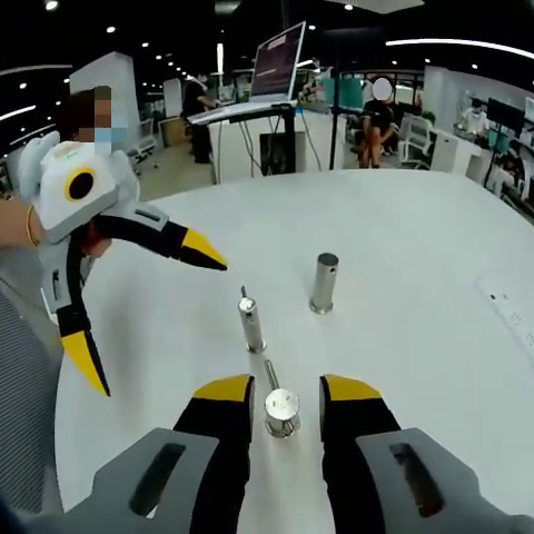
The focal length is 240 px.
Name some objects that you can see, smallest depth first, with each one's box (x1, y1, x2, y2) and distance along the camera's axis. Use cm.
1. silver metal cylinder: [265, 388, 300, 438]; 11.5 cm
2. silver metal cylinder: [238, 287, 266, 354]; 17.1 cm
3. silver metal cylinder: [309, 253, 338, 315]; 23.2 cm
4. white office chair: [399, 116, 432, 169]; 274.7 cm
5. white office chair: [127, 119, 157, 176]; 317.0 cm

